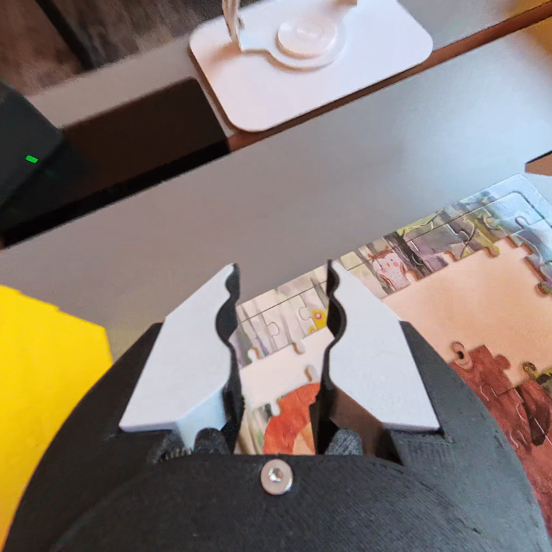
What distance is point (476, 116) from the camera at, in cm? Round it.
25 cm

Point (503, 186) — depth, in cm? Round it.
23 cm

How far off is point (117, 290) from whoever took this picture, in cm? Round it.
23 cm

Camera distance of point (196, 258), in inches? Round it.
9 in

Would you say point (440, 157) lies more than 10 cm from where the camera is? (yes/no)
yes

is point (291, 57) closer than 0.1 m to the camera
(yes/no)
no

